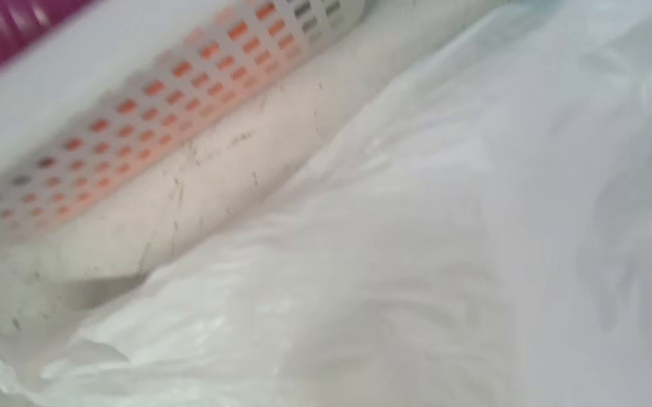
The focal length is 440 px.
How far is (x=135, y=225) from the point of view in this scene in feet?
0.704

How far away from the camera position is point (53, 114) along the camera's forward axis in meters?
0.106

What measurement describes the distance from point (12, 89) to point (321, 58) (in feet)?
0.415

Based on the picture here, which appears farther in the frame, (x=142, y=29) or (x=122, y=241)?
(x=122, y=241)

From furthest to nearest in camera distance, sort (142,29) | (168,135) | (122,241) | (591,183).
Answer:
(122,241)
(168,135)
(591,183)
(142,29)

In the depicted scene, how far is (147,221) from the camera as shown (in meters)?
0.214

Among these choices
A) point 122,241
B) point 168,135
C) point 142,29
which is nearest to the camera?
point 142,29

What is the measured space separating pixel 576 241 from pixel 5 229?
0.216 metres

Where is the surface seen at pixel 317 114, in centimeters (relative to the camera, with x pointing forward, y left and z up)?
(20.4, 0.2, 3.7)

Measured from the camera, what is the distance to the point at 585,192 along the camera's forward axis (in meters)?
0.165

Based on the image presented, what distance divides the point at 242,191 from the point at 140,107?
0.059m

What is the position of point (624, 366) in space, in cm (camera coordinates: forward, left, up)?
(14.3, -11.1, -5.7)

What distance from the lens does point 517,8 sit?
0.179 meters

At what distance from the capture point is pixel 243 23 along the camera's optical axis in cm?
14.5

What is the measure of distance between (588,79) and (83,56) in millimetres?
177

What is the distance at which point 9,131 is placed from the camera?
0.106m

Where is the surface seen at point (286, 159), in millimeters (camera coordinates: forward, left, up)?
(203, 16, 18)

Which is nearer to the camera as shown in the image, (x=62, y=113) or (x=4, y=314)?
(x=62, y=113)

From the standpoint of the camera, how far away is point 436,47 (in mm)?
194

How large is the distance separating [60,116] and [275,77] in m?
0.107

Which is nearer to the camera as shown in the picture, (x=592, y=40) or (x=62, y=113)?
(x=62, y=113)

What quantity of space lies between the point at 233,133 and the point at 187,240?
0.050 m

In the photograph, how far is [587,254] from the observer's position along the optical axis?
0.509ft
